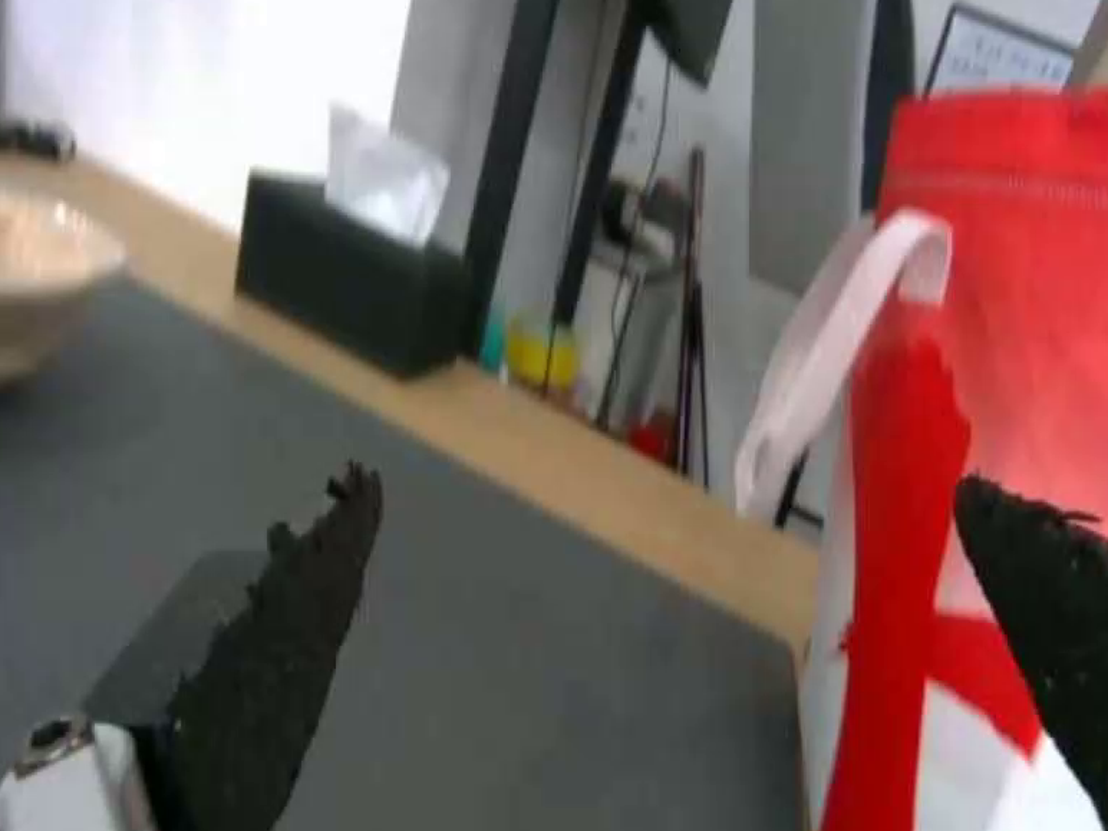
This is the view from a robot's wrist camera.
The real-world length of the black tissue box comes to approximately 13.0 inches.
The camera sees the black tissue box at a depth of 28.1 inches.
